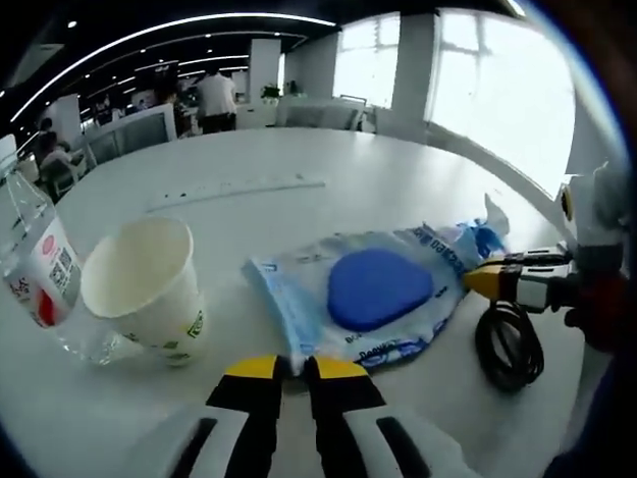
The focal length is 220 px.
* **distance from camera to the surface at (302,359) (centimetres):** 11.2
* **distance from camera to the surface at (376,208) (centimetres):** 28.6
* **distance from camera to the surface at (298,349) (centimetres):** 11.8
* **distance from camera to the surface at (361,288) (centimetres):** 16.7
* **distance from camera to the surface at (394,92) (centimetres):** 225.8
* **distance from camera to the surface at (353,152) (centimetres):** 47.0
